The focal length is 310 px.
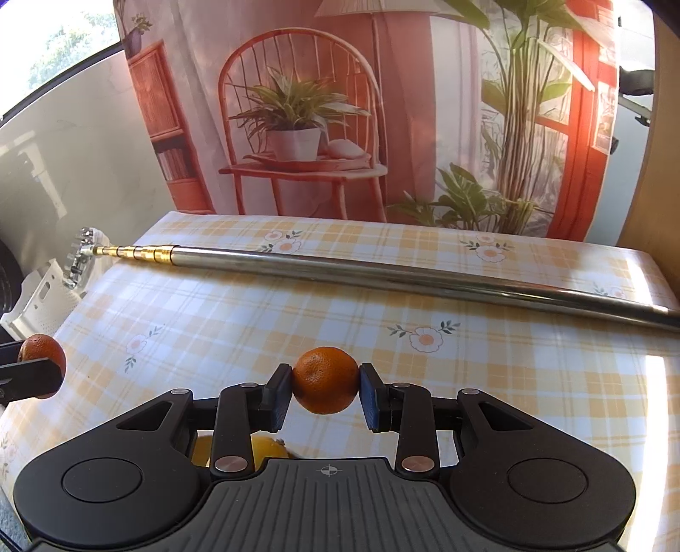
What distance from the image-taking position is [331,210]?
0.789m

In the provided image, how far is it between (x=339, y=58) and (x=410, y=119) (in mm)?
196

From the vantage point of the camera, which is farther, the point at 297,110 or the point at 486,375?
the point at 297,110

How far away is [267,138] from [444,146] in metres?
0.417

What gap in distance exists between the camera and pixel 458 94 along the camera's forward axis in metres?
0.481

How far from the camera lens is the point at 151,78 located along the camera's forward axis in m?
0.645

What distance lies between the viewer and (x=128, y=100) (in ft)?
2.768

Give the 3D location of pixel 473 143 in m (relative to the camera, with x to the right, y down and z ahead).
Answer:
(0.299, -0.311, 0.539)

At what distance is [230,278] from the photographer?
0.391 meters

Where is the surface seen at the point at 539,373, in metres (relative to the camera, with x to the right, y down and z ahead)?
(0.192, 0.068, 0.231)

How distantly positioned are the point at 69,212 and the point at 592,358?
62.63 inches

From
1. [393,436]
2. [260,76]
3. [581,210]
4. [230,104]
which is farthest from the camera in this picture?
[230,104]

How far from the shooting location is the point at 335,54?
1.651 ft

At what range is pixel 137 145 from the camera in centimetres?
97.2

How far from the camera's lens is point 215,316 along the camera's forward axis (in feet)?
1.129

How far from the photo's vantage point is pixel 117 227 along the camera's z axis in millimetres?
1126

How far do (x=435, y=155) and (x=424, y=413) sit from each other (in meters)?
0.653

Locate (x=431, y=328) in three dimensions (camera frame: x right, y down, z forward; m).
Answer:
(0.101, 0.030, 0.291)

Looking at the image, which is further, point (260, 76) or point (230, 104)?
point (230, 104)

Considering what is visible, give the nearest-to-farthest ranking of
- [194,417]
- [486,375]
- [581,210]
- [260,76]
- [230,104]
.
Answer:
[194,417] < [486,375] < [581,210] < [260,76] < [230,104]

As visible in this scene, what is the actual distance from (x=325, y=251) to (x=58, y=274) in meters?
1.166

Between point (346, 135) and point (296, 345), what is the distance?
532mm
